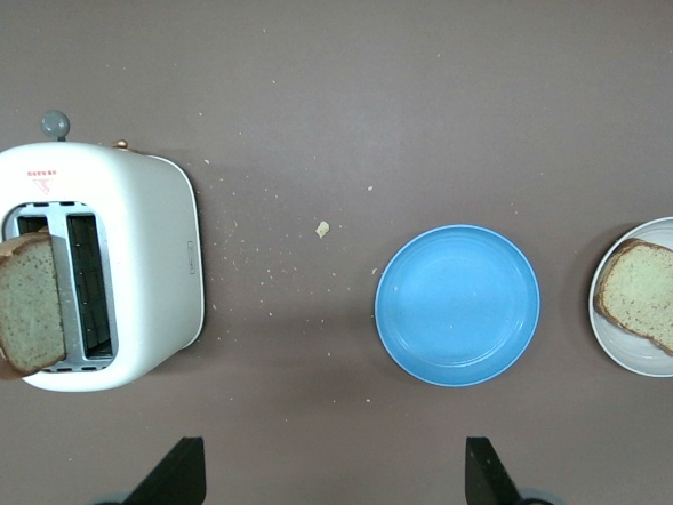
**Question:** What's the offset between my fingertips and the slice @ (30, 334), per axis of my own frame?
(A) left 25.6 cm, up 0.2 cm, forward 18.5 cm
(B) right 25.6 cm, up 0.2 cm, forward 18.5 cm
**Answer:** (A) left 25.6 cm, up 0.2 cm, forward 18.5 cm

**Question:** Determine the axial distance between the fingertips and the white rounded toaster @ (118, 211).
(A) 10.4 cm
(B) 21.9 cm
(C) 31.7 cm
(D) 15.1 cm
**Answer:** (B) 21.9 cm

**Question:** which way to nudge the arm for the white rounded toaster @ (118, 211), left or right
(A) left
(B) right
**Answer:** (A) left

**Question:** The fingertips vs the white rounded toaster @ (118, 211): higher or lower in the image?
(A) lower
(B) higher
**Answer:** (A) lower

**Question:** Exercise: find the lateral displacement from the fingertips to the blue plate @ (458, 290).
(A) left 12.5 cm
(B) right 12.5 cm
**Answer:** (B) right 12.5 cm

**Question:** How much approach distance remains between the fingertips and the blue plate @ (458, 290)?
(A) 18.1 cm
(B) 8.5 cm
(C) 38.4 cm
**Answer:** (C) 38.4 cm

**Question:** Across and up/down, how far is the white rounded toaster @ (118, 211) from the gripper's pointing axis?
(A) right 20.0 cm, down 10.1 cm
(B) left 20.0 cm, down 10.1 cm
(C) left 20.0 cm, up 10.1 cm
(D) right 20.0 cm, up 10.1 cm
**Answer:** (C) left 20.0 cm, up 10.1 cm

